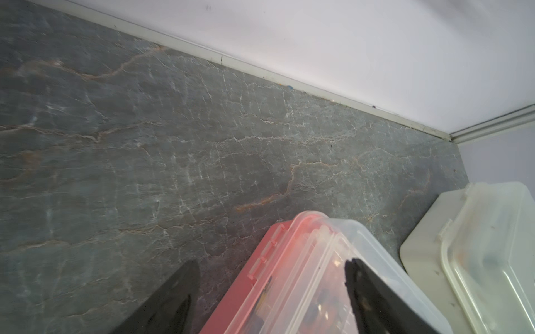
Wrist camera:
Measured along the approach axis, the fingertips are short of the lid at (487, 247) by 11.1 centimeters.
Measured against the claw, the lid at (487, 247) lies right.
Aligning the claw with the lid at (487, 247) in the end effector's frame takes 28.8 centimeters right and 11.5 centimeters down.
